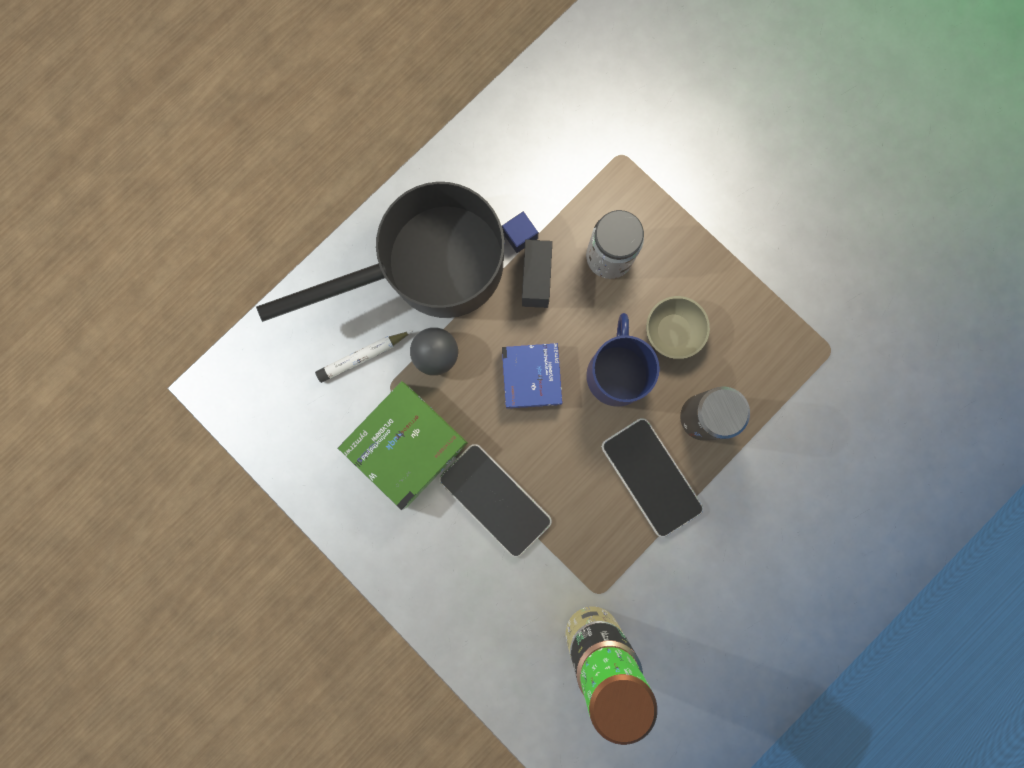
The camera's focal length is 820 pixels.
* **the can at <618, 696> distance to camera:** 78.5 centimeters
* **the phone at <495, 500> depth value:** 113.2 centimeters
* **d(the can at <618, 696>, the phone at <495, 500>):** 39.4 centimeters
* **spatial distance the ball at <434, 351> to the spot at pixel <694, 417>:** 35.2 centimeters
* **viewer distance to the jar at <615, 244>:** 104.9 centimeters
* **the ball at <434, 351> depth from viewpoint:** 109.3 centimeters
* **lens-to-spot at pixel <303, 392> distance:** 115.8 centimeters
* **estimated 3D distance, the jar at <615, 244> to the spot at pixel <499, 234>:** 16.4 centimeters
